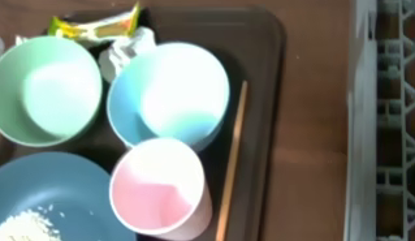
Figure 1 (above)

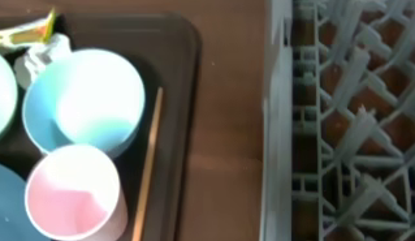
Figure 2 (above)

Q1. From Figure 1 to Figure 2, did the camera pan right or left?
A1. Right

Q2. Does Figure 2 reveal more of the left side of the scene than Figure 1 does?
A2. No

